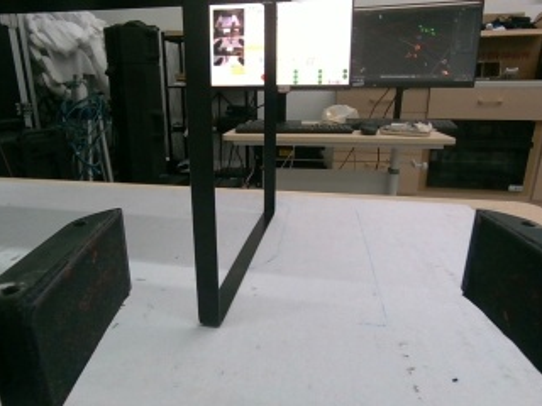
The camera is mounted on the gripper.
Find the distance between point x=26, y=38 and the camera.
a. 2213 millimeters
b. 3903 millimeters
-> a
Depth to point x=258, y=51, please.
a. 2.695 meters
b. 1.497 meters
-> b
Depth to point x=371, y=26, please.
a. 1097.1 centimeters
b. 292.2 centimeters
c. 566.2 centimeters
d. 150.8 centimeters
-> d
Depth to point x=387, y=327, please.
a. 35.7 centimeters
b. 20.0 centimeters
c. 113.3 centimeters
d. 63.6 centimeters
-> b
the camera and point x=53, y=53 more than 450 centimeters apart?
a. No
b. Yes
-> a
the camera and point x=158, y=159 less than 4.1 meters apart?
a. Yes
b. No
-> a
